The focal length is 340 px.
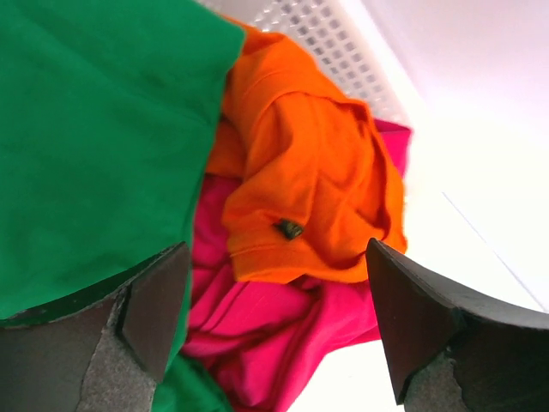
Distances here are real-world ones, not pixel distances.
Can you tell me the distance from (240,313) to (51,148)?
0.429 ft

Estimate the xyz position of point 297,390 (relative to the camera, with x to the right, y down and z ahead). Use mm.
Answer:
(12, 125, 227)

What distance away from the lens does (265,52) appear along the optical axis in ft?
0.619

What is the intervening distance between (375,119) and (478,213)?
259mm

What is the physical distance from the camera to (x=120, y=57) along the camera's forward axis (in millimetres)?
151

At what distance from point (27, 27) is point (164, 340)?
13.2 centimetres

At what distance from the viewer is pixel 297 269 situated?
0.539 feet

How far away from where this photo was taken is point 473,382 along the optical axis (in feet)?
0.220

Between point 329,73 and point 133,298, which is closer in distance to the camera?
point 133,298

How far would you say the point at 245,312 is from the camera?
0.668 feet

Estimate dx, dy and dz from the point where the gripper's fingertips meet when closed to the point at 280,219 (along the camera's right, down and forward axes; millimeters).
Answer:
(2, -13, 22)

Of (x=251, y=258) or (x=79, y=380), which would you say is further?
(x=251, y=258)

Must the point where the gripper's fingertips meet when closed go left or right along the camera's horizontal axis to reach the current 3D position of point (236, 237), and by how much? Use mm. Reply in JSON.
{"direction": "left", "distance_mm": 20}

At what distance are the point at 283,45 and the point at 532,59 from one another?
17.6 cm

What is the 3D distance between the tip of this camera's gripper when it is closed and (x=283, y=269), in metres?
0.018

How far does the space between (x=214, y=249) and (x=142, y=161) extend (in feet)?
0.208

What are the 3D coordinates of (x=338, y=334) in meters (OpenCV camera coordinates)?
(0.039, 0.084, 0.222)

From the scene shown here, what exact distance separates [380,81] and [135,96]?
202 millimetres

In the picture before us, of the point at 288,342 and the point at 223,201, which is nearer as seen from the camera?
the point at 223,201

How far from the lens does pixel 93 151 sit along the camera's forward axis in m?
0.148

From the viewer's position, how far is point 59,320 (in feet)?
0.215

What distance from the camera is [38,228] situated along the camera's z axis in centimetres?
13.3

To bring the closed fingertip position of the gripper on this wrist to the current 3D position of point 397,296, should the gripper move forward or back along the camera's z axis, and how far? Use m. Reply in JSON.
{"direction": "back", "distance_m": 0.040}

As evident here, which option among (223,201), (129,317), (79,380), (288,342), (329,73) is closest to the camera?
(79,380)

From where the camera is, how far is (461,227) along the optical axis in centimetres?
47.9

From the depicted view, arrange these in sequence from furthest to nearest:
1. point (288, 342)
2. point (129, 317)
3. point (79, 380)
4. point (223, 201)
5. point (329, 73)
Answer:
1. point (329, 73)
2. point (288, 342)
3. point (223, 201)
4. point (129, 317)
5. point (79, 380)

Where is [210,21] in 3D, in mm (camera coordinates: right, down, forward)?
(-33, -90, 162)
